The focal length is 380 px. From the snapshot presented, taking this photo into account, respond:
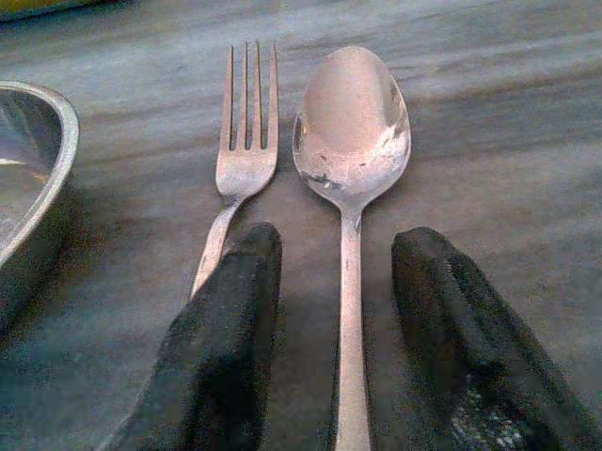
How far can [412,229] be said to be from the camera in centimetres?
10.7

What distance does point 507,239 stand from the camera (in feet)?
0.34

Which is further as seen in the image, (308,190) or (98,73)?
(98,73)

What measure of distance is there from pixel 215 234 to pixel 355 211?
4.2 cm

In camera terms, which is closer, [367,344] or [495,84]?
[367,344]

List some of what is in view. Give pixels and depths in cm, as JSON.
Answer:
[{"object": "fork", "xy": [240, 149], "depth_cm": 13.8}]

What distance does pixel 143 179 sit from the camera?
137mm

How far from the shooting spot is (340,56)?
0.14 m

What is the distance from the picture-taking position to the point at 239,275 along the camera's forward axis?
0.251ft

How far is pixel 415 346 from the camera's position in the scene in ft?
0.27

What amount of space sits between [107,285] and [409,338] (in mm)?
83

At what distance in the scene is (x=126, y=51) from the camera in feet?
0.71

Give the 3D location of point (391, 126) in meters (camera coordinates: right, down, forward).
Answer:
(0.032, -0.033, 0.132)

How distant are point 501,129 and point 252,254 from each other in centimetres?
10.2

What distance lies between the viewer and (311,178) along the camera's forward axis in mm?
128

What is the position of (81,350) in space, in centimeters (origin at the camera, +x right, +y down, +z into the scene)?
(-5.5, 3.3, 9.6)

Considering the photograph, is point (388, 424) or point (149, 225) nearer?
point (388, 424)

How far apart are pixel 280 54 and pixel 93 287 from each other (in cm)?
13.8
